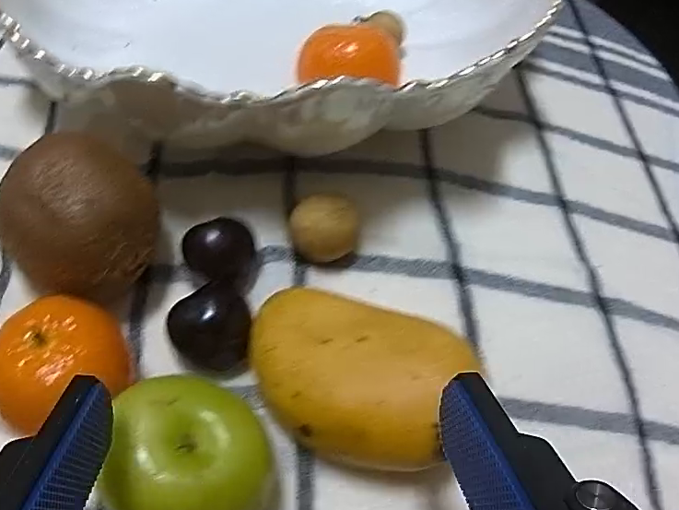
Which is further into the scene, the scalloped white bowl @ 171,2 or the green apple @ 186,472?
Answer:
the scalloped white bowl
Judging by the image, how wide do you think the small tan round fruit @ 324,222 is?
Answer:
25 millimeters
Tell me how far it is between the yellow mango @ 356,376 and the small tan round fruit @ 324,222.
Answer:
67 millimeters
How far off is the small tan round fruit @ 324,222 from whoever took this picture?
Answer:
202 millimeters
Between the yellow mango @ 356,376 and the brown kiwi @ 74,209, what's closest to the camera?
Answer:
the yellow mango
